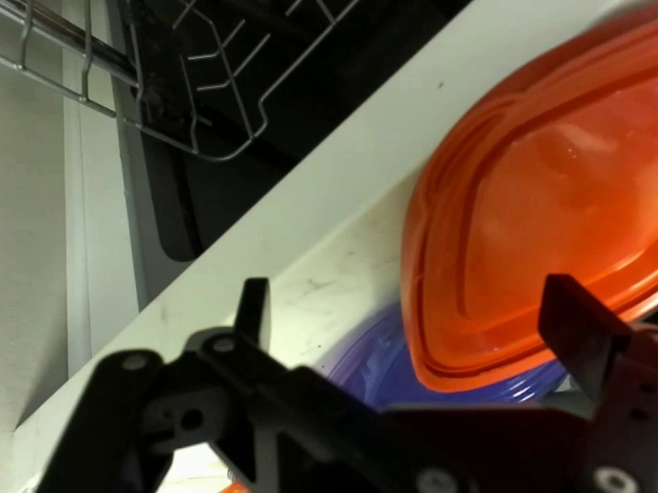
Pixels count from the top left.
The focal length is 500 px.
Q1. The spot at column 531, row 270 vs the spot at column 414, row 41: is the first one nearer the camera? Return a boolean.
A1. True

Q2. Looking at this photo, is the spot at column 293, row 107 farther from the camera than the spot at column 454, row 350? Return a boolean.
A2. True

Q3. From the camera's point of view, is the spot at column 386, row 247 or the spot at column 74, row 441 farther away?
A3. The spot at column 386, row 247.

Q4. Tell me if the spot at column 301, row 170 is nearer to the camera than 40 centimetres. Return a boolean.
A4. True

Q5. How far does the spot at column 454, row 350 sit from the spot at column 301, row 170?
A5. Approximately 9.5 centimetres.

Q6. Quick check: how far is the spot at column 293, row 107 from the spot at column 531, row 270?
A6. Approximately 24.4 centimetres.

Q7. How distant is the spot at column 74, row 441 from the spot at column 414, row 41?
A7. Approximately 30.2 centimetres.

